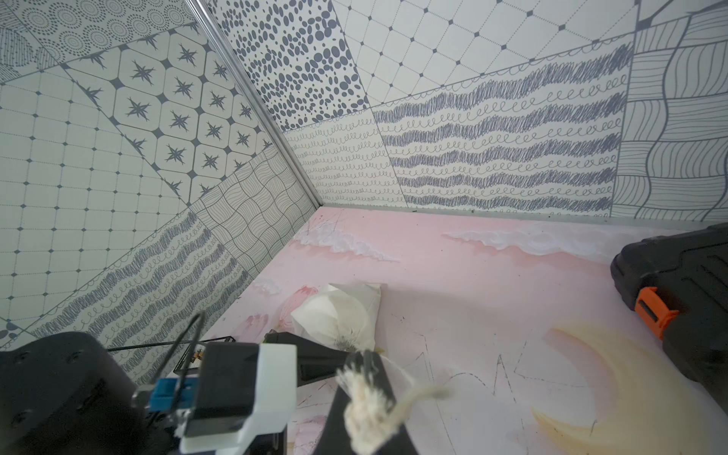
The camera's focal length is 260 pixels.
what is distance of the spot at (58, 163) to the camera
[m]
Approx. 0.509 m
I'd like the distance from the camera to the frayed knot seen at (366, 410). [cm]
Approx. 6.9 cm
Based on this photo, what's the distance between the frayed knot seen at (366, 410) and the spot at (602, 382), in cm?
Approx. 37.9 cm
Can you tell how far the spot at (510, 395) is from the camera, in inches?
Approx. 12.6 in
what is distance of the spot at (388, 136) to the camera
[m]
Approx. 0.606 m
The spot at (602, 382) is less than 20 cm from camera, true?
Nope
